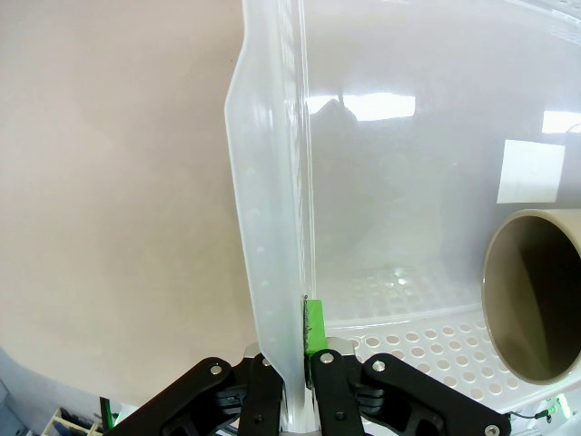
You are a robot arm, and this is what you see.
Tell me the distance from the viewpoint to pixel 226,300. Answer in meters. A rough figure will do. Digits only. 0.22
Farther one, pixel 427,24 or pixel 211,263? pixel 211,263
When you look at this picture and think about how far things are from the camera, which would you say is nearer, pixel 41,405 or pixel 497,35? pixel 497,35
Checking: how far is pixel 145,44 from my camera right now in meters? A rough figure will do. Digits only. 0.15
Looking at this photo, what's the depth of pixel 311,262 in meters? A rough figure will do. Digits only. 0.20
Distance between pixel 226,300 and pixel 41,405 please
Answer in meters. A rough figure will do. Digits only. 3.66
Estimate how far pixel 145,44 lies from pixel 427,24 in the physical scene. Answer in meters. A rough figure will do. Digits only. 0.15
